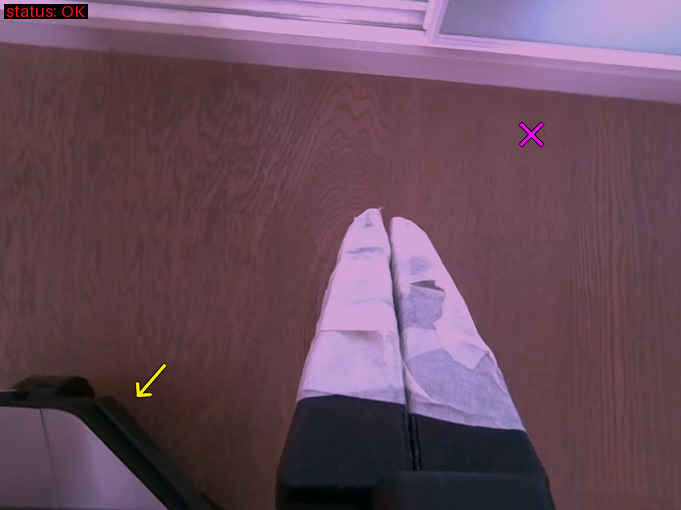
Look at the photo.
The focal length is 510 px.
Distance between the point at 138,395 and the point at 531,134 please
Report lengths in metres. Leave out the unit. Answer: 0.633
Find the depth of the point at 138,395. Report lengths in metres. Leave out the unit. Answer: 0.639
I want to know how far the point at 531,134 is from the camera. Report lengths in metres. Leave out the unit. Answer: 0.702
